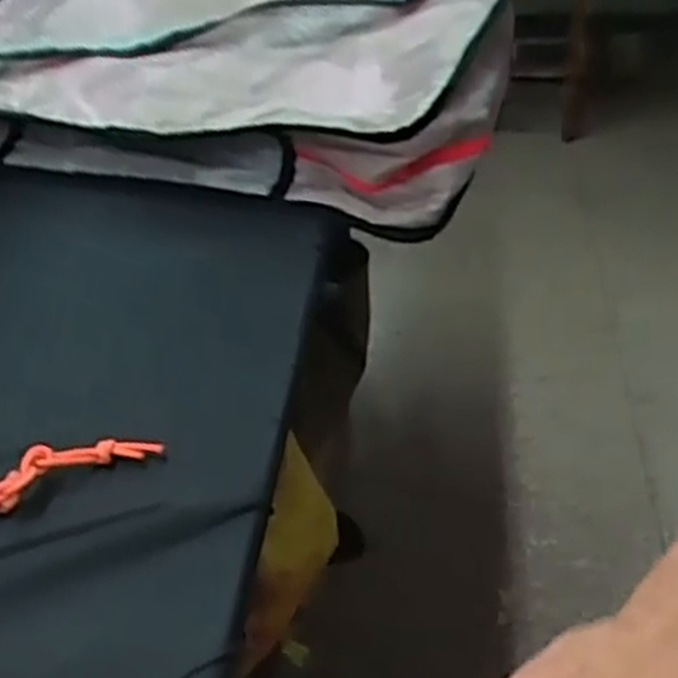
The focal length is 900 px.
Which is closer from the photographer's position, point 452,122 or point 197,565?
point 197,565

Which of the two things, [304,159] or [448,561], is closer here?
[304,159]

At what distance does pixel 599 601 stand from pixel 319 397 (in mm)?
553

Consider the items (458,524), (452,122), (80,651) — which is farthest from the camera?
(458,524)

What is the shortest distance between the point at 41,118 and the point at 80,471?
0.387 metres

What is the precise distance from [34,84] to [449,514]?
908 millimetres

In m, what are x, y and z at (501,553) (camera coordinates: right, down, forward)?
(0.250, 0.331, 1.382)

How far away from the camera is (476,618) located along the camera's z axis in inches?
50.67

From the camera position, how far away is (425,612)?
1.256m

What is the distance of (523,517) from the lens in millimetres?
1453

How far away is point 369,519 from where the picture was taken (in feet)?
4.249

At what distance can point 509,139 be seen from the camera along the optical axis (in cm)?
271.1

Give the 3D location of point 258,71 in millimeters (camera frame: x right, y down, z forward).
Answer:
(-73, -242, 836)

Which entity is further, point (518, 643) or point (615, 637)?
point (518, 643)

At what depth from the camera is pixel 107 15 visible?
0.990m

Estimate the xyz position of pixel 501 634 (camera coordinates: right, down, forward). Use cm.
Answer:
(23.5, 42.5, 128.7)

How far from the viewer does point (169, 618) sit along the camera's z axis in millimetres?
377

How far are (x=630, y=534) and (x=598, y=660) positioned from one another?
4.343ft

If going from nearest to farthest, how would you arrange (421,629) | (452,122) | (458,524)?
(452,122)
(421,629)
(458,524)

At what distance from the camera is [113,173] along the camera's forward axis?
0.736 metres

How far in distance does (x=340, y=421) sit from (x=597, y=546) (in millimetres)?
515

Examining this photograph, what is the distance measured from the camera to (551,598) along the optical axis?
1339 millimetres

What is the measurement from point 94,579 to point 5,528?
0.178 feet
